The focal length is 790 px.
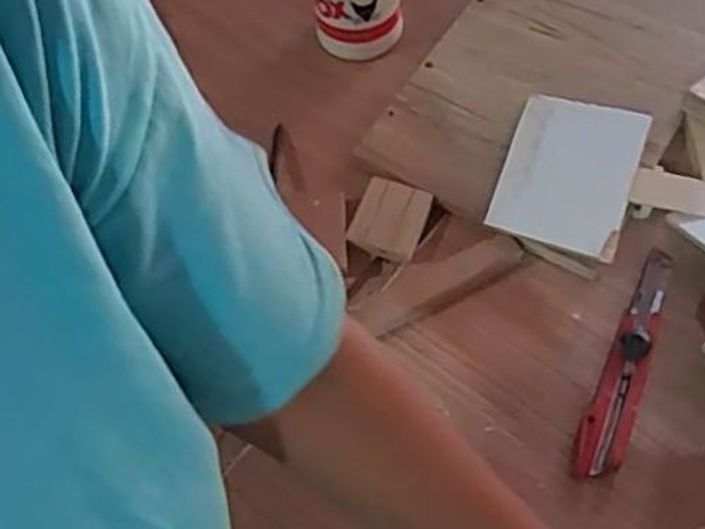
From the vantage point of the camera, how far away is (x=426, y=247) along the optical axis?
0.638m

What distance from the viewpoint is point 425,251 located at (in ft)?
2.090

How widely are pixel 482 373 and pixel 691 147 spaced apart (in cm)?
26.7

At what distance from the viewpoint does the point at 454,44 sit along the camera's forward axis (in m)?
0.722

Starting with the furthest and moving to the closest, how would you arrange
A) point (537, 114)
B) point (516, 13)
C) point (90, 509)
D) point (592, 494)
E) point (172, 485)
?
point (516, 13), point (537, 114), point (592, 494), point (172, 485), point (90, 509)

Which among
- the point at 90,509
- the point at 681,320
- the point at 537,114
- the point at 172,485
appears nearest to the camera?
the point at 90,509

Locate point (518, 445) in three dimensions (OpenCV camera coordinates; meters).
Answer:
(0.117, 0.127, 0.550)

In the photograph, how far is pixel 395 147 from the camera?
666 millimetres

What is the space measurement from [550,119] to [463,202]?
0.116 m

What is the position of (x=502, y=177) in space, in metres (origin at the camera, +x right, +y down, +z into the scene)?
(0.123, -0.072, 0.640)

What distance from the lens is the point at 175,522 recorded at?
0.837 ft

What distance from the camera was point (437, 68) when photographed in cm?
70.8

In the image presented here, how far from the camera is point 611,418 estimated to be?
0.550 m

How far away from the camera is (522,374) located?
0.574 m

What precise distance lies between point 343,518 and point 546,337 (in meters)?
0.197

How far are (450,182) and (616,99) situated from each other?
0.555ft

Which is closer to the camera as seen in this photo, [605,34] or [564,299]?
[564,299]

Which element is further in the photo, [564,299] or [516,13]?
[516,13]

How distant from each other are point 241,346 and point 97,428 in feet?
0.269

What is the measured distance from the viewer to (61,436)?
0.216 meters

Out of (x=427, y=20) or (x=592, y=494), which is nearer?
(x=592, y=494)

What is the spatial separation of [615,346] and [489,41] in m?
0.313

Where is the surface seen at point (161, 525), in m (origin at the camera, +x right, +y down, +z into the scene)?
(-0.060, 0.081, 0.250)
